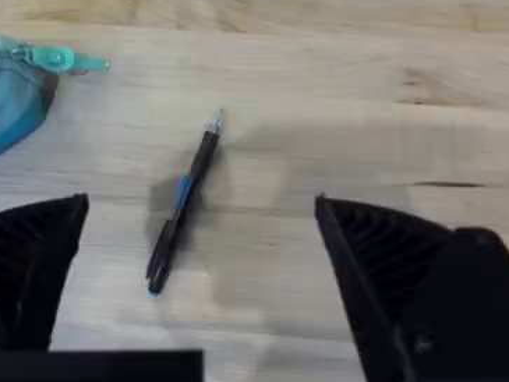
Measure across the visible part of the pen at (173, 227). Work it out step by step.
True size ~ 14.6 cm
Opposite edges: (149, 292), (219, 110)
Size in the image = sqrt((219 - 149)**2 + (292 - 110)**2) = 195 px
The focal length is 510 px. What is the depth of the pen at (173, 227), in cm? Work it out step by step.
Depth = focal length * true size / size in the image = 510 * 14.6 / 195 = 38.2 cm
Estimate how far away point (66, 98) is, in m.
0.394
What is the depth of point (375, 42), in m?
0.383
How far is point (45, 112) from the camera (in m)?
0.394
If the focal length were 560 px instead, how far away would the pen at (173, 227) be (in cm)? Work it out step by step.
Depth = focal length * true size / size in the image = 560 * 14.6 / 195 = 41.9 cm
